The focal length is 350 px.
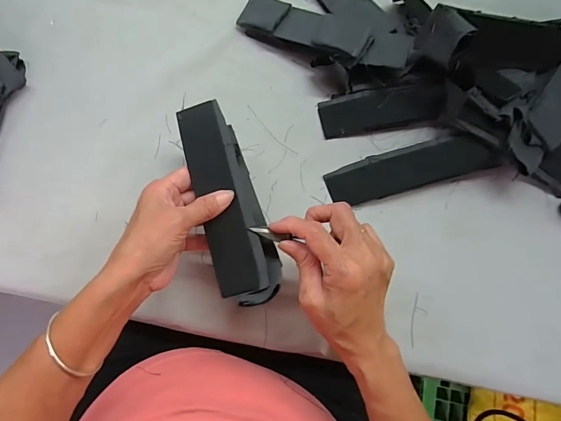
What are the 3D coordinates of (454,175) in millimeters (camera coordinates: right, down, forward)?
(192, -40, 430)

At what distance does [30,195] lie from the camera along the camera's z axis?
362 mm

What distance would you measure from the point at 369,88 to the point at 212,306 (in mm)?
302

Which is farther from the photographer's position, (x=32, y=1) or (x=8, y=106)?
(x=32, y=1)

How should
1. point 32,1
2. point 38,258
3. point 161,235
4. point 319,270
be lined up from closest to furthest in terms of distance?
point 161,235 → point 319,270 → point 38,258 → point 32,1

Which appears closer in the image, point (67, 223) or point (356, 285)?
point (356, 285)

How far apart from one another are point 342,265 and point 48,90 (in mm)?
387

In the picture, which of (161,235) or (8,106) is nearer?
(161,235)

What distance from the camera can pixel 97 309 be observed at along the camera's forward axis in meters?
0.25

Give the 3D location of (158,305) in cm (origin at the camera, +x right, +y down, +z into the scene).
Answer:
(-13.3, 10.3, 36.9)

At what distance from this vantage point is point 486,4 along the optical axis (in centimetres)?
46.9

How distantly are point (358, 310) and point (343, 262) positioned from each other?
1.61 inches

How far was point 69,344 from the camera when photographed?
24.7 cm

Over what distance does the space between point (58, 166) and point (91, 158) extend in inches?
1.48

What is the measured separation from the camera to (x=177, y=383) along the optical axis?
12.81 inches

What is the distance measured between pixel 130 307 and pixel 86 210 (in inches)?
6.02

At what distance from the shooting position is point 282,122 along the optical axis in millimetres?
422

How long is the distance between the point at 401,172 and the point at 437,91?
0.302 feet

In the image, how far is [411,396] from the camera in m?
0.31

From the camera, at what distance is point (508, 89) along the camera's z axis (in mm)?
414

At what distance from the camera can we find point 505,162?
44.4 centimetres

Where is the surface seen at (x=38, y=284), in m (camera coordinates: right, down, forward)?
(-0.261, 0.080, 0.351)

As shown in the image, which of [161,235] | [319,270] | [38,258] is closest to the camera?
[161,235]
